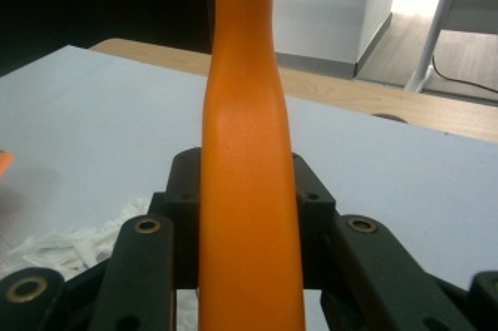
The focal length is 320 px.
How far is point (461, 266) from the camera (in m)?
0.20
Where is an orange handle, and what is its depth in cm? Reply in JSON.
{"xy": [251, 276], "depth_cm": 6.6}
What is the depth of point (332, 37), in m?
1.62
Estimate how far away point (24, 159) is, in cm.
34.2
